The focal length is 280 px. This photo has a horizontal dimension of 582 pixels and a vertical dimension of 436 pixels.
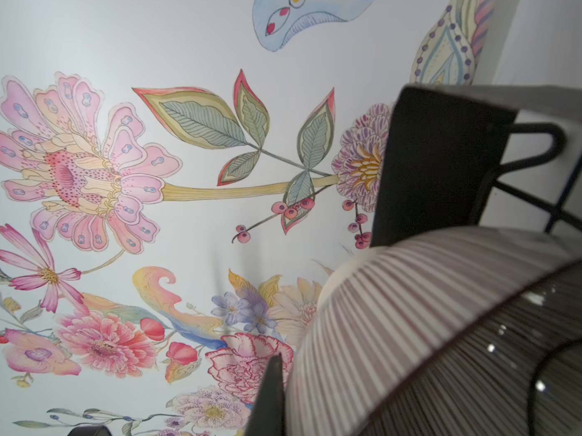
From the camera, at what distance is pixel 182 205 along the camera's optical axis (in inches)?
10.00

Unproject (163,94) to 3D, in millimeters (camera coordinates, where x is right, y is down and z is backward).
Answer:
(-95, -86, -206)

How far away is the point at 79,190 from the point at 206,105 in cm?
13.6

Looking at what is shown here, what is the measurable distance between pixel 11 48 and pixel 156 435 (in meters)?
0.52

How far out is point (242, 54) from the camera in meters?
0.19

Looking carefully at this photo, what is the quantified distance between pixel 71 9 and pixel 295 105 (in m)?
0.15

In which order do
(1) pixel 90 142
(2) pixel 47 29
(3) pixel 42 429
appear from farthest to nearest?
(3) pixel 42 429 → (1) pixel 90 142 → (2) pixel 47 29

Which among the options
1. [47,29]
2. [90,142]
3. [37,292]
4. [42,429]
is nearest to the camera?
[47,29]

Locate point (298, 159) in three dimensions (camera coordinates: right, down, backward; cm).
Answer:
(0.6, -4.7, -23.4)

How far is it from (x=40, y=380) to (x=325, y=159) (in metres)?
0.47

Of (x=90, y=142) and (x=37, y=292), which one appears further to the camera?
(x=37, y=292)

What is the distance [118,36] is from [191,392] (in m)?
0.41

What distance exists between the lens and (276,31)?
188 millimetres

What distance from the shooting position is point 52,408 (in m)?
0.41

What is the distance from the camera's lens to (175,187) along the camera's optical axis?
0.24 meters

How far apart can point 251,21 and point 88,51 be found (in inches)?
4.50

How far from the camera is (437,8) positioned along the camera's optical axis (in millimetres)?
181

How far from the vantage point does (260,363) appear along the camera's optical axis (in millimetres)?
374

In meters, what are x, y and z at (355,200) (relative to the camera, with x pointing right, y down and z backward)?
(0.058, -0.015, -0.252)

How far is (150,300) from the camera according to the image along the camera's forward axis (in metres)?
0.31

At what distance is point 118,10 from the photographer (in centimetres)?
17.8

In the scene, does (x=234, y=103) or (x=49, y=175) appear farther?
(x=49, y=175)

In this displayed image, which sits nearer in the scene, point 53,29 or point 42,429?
point 53,29
